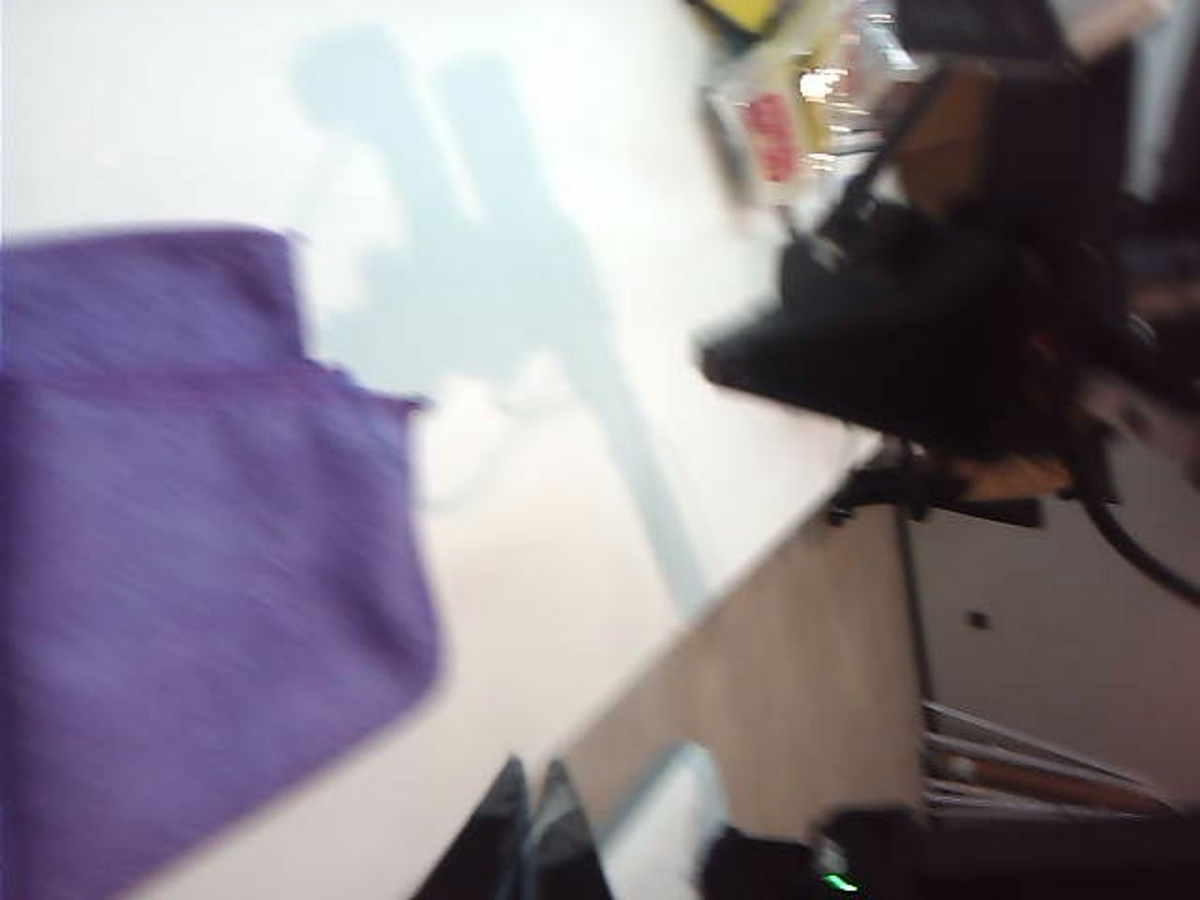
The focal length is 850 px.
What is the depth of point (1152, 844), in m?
0.410
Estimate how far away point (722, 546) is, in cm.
64.0
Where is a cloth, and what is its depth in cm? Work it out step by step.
Location: (190, 565)
Endpoints: (221, 227), (221, 829)
Apparent size = 829 - 227 = 602 px
True size: about 17.5 cm
Distance = focal length * true size / apparent size = 850 * 17.5 / 602 = 24.7 cm
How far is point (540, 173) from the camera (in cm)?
46.7
